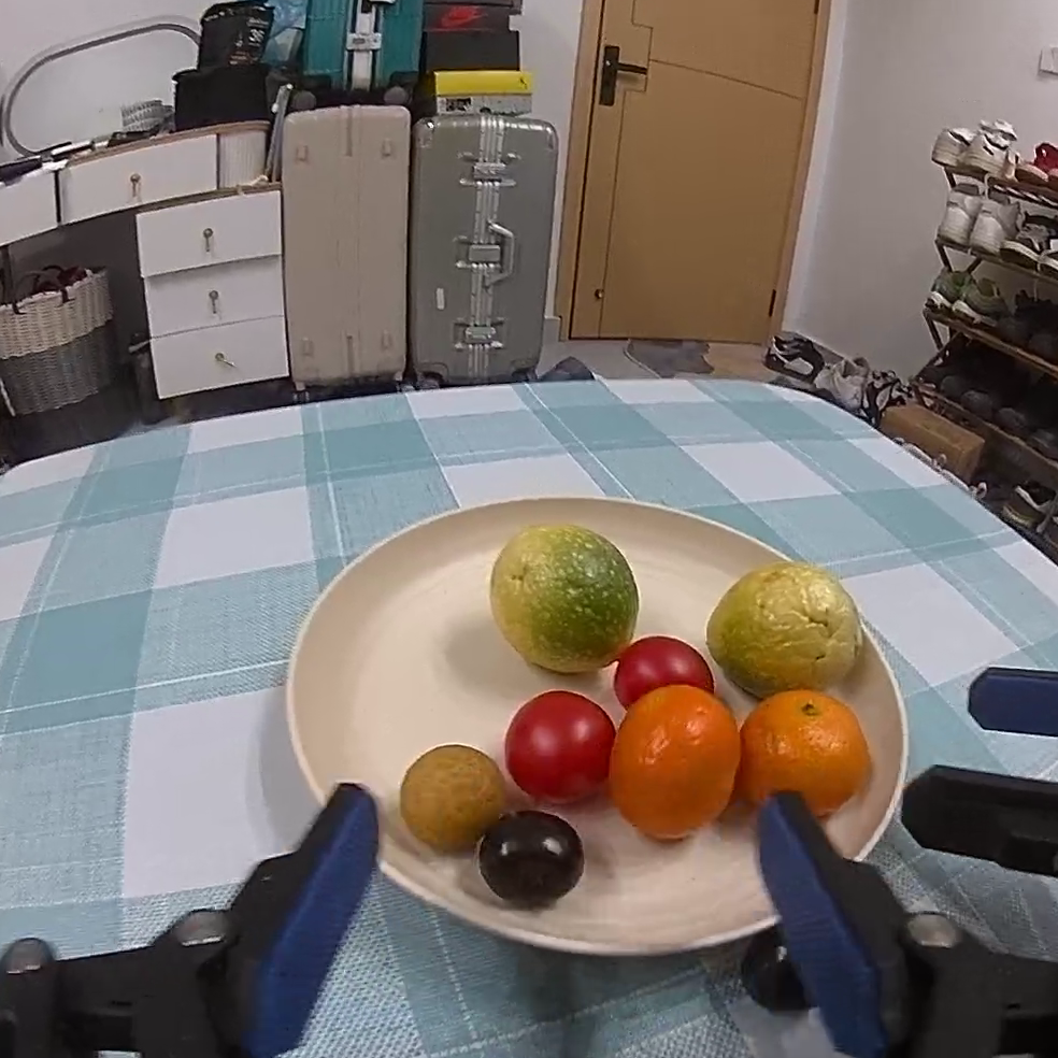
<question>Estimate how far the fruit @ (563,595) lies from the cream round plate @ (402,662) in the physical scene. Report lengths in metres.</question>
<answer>~0.064 m</answer>
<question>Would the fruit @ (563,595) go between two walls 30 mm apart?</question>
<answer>No</answer>
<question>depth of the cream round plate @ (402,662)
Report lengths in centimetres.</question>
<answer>~22.3 cm</answer>
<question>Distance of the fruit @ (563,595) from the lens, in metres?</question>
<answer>~0.200 m</answer>
